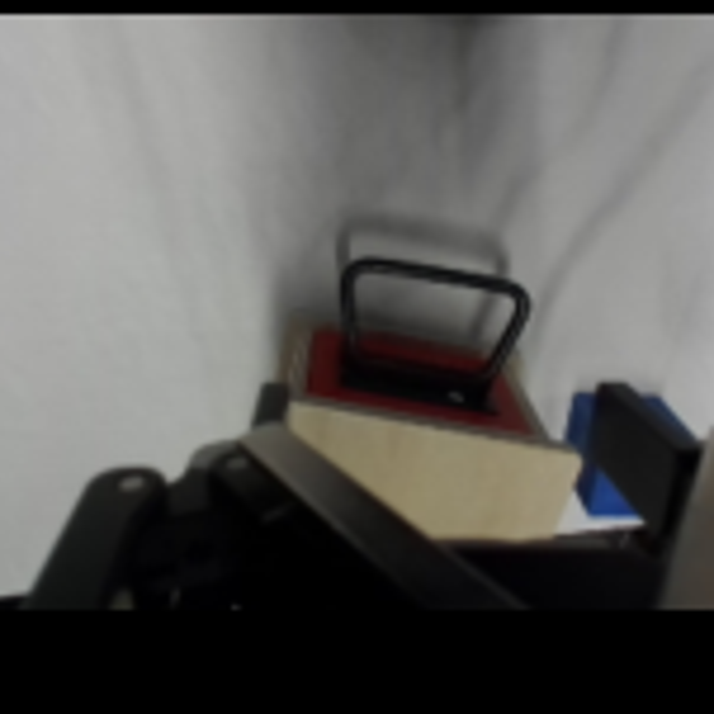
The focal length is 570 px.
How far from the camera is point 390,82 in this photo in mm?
308

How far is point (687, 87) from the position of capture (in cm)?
31.2

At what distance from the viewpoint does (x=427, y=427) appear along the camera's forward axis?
0.914 feet

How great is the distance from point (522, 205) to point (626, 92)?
7.9cm

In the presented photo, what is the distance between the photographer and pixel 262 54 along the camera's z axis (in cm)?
30.1

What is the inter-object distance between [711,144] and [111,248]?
1.176 ft

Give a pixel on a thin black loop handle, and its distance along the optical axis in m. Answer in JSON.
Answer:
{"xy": [427, 333], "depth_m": 0.376}

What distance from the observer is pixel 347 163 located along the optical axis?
1.074 feet

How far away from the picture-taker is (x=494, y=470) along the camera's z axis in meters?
0.29

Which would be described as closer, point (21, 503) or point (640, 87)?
point (640, 87)

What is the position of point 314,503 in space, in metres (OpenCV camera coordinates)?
(-0.007, 0.023, 0.091)

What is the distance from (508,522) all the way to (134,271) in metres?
0.26

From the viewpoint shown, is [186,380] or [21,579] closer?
[186,380]

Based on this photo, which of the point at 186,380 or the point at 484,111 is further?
the point at 186,380

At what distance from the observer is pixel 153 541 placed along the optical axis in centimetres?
10.0

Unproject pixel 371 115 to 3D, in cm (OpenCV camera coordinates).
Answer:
(0.8, -13.7, 31.6)

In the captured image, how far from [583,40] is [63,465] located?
0.44 meters

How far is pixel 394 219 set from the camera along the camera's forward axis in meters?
0.34
